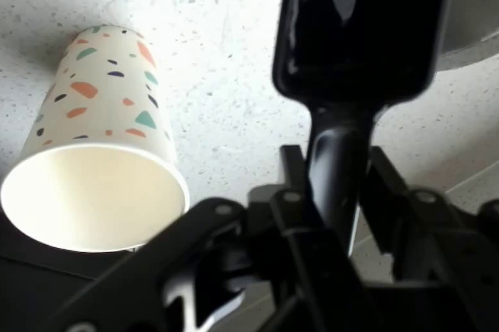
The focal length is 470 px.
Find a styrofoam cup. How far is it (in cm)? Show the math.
Position in the image: (107, 87)
Endpoints: (38, 113), (186, 183)
Size in the image = √((186 − 38)² + (183 − 113)²) = 164 px
Real size ≈ 8.0 cm
Depth = focal length × real size ÷ size in the image = 470 × 8.0 ÷ 164 = 22.9 cm
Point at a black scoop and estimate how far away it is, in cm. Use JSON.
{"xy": [365, 23], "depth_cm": 13.0}
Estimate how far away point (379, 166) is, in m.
0.150
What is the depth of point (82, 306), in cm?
8.8
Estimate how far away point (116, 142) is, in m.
0.204
